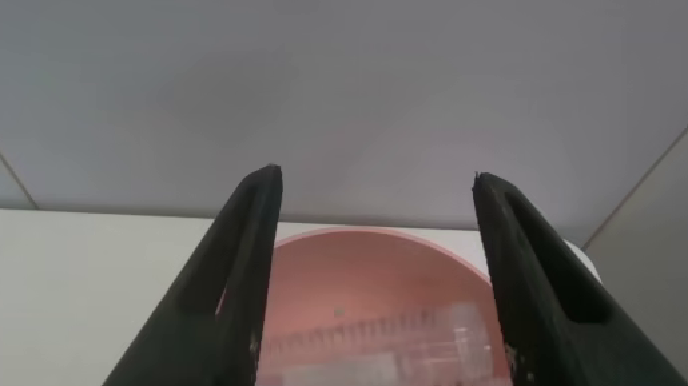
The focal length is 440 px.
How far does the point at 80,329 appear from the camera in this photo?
0.236 metres

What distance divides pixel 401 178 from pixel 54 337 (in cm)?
21.7

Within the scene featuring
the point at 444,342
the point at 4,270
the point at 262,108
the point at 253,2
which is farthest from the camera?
the point at 4,270

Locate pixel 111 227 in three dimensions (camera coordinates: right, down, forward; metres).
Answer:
(-0.153, 0.023, 0.283)

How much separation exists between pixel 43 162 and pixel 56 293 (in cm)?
8.0

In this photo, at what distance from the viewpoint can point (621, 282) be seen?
1.139ft

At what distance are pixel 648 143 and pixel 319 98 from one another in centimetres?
19.5

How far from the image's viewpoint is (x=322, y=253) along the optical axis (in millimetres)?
209

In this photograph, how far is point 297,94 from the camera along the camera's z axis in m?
0.229

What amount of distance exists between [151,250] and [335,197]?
123mm

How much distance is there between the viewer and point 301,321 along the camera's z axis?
0.726ft

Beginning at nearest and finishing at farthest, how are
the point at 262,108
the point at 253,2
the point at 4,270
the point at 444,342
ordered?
the point at 253,2 → the point at 444,342 → the point at 262,108 → the point at 4,270

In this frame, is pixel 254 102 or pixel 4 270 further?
pixel 4 270

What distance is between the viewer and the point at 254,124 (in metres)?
0.243

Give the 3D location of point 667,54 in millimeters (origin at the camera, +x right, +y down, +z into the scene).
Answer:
(159, -68, 213)

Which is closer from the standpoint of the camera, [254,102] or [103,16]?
[103,16]

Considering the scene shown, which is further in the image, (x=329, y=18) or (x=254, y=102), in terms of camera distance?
(x=254, y=102)

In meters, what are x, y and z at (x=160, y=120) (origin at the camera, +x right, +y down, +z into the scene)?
(-0.102, -0.040, 0.241)

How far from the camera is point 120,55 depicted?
21.2 cm

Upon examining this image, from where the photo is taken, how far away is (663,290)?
0.321 m

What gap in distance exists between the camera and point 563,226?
31.3cm

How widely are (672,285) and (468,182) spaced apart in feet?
0.598

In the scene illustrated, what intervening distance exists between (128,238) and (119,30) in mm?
135
